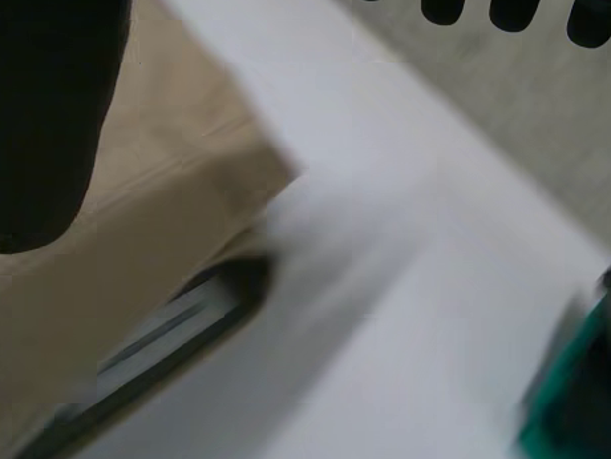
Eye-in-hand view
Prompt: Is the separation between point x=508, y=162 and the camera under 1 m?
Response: Yes.

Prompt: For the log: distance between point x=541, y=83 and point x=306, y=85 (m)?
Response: 0.302 m.

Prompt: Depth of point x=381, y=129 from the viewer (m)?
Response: 0.439 m.

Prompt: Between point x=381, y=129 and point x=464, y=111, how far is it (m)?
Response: 0.220 m.

